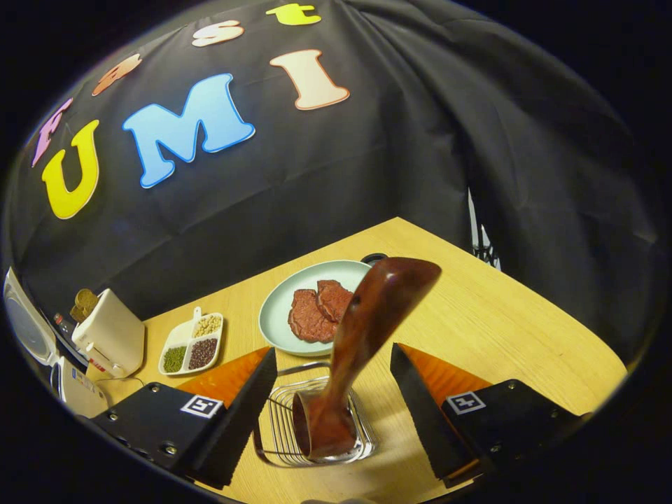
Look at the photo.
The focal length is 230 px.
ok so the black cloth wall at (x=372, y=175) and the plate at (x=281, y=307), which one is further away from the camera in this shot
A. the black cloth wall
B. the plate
A. the black cloth wall
